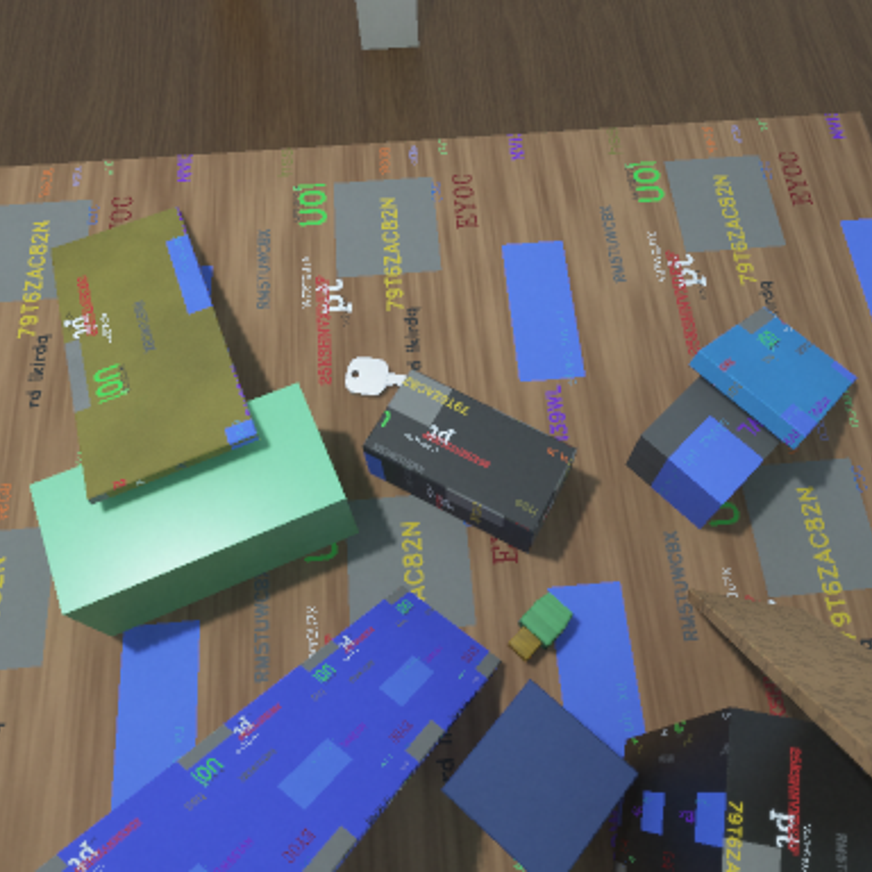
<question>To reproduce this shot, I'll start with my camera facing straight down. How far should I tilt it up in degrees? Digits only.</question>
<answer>23</answer>
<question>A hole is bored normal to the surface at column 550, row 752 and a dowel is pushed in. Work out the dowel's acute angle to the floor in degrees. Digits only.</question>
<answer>90</answer>
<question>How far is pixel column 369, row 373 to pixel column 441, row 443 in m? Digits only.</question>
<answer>0.066</answer>
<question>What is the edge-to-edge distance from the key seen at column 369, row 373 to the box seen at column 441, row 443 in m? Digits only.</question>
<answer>0.005</answer>
